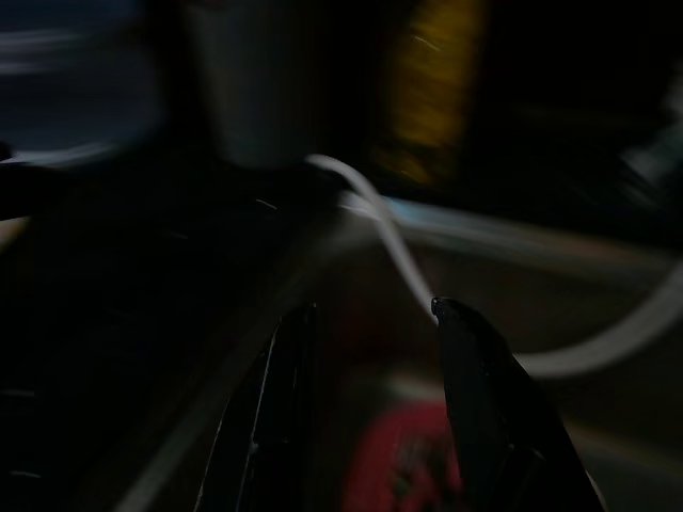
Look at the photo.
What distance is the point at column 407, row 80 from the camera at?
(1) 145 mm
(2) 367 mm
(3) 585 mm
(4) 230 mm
2
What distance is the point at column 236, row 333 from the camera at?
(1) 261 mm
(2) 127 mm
1
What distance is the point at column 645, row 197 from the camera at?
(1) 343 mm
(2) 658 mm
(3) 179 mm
1
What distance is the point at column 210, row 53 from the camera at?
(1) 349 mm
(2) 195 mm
1
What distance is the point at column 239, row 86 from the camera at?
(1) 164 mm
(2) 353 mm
2
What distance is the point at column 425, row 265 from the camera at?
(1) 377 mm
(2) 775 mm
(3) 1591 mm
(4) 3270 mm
1
